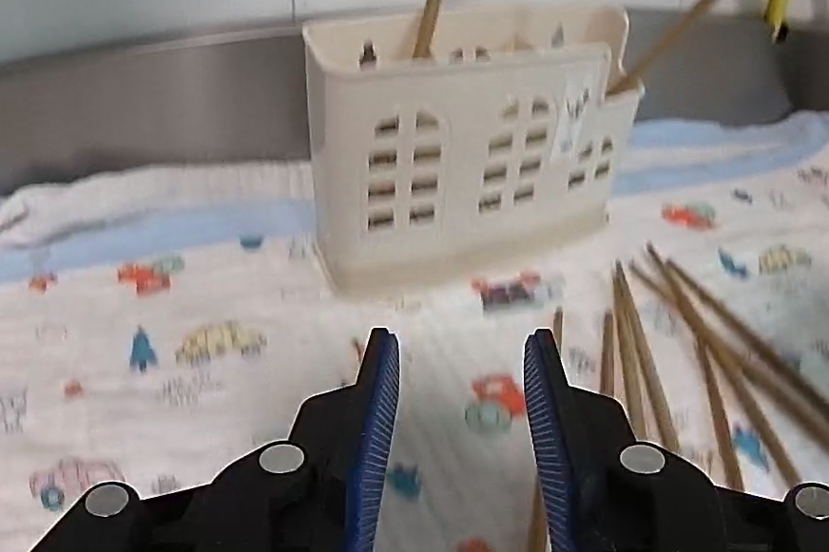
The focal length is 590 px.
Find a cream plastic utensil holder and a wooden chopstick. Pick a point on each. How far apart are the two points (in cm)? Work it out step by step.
Cream plastic utensil holder: pixel (483, 153), depth ≈ 30.0 cm
Wooden chopstick: pixel (425, 24), depth ≈ 29.9 cm
Offset across the image ≈ 7.5 cm
Depth offset = 30.0 − 29.9 = 0.1 cm
Straight-line distance = √(offset across the image² + depth offset²) = √(7.5² + 0.1²) = 7.5 cm
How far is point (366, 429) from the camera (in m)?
0.089
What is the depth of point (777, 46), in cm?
52.1
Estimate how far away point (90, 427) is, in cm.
23.3
